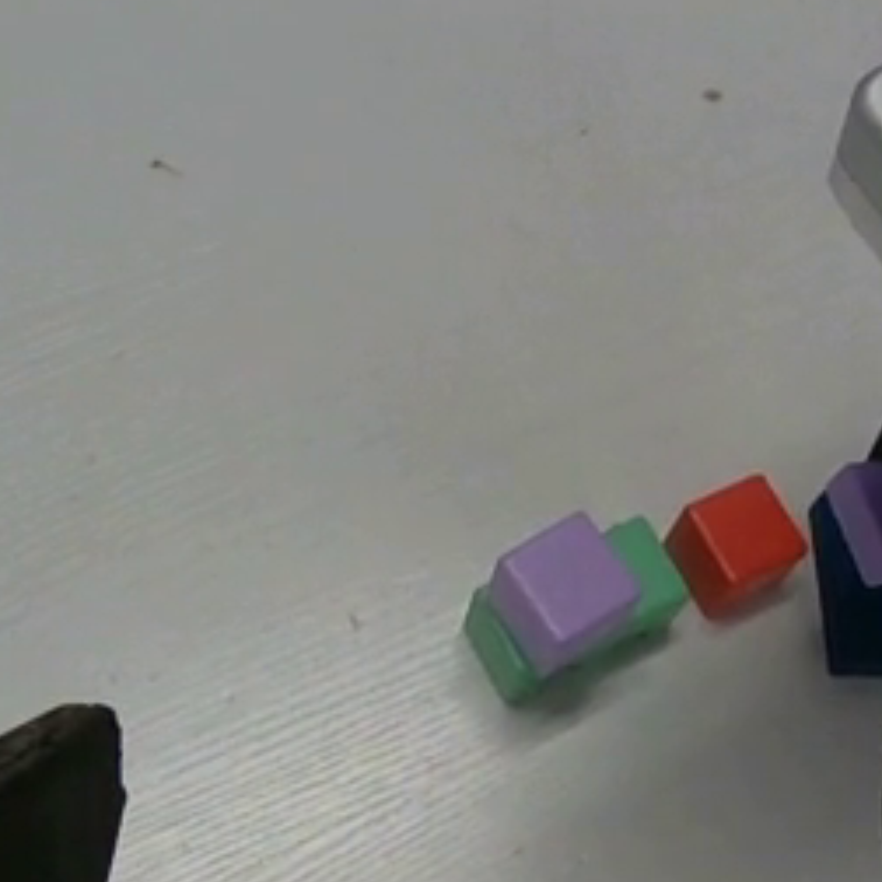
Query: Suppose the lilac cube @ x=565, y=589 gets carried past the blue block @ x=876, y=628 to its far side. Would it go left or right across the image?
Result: right
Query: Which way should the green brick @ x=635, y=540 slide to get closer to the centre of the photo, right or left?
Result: left
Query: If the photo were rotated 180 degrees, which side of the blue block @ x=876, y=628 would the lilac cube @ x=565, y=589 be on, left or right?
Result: right
